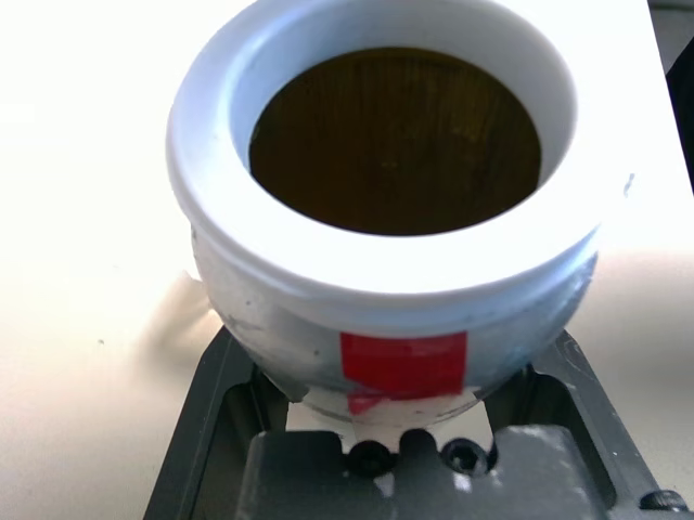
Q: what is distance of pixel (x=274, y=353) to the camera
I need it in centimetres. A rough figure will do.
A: about 6 centimetres
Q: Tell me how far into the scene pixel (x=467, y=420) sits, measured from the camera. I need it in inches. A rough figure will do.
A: about 7 inches
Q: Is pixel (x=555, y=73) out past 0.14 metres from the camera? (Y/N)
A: N
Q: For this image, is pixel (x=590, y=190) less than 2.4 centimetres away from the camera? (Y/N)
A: N
